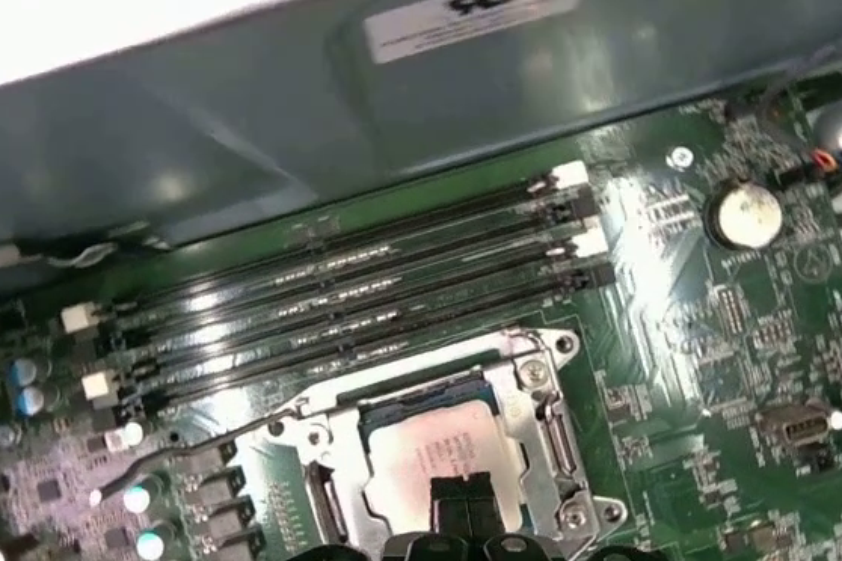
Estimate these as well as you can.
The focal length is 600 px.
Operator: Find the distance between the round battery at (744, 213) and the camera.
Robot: 7.2 inches, roughly.
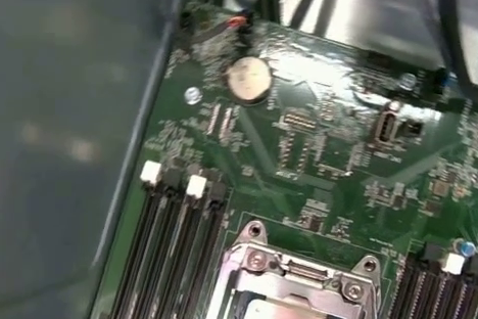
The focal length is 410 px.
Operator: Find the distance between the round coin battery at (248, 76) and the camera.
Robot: 7.2 inches, roughly.
